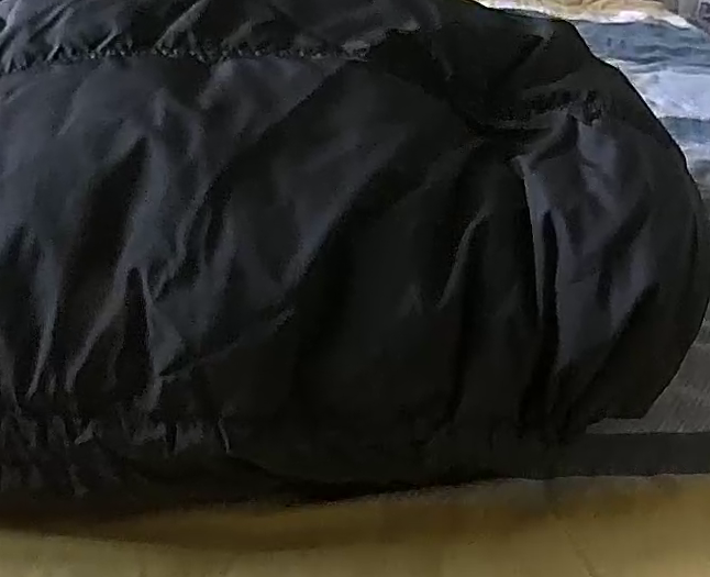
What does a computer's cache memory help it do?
Reach frequently used data faster

From the viewpoint of this shot, is point column 337, row 436 under 0.1 m away?
No.

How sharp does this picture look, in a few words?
Soft and slightly blurry

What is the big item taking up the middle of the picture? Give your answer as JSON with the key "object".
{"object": "black puffy padded item, like a puffer jacket"}

Quick sanity check: the bulky black puffer jacket at column 192, row 230 more than 0.11 m out from the camera?
Yes.

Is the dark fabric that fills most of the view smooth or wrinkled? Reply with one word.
wrinkled

I'd like the distance from the camera to point column 411, row 212. Measure in meters.
0.215

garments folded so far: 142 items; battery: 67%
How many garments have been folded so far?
142 items

